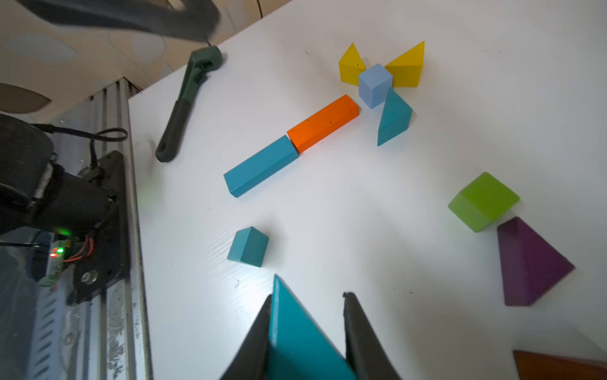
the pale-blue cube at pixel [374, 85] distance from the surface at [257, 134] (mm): 161
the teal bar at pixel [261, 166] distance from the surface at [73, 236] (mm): 243
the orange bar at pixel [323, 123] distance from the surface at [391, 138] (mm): 82
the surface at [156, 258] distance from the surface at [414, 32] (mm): 448
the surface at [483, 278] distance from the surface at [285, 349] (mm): 184
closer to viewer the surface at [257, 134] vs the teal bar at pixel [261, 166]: teal bar at pixel [261, 166]
